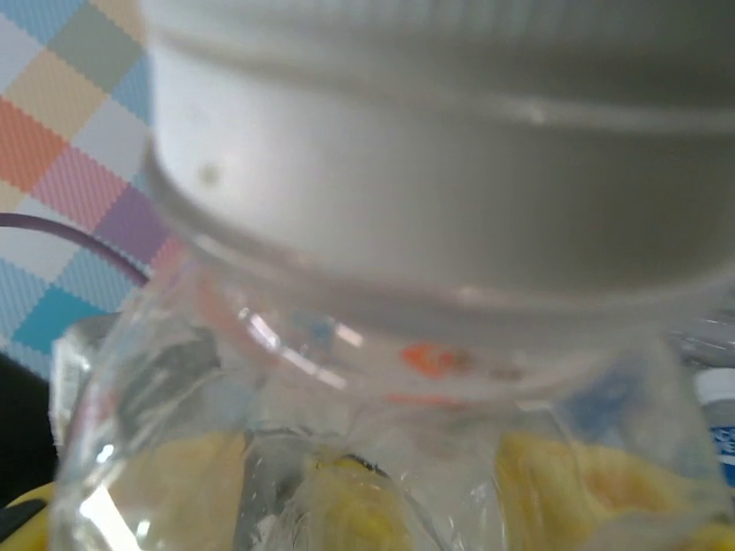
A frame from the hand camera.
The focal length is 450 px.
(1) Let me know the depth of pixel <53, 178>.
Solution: 60.1 cm
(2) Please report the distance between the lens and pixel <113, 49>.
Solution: 62.3 cm
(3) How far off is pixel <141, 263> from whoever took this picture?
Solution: 67.2 cm
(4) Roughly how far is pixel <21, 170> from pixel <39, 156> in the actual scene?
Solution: 2.8 cm
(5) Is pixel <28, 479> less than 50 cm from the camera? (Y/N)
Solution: Y
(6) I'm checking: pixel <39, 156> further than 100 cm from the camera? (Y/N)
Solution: N
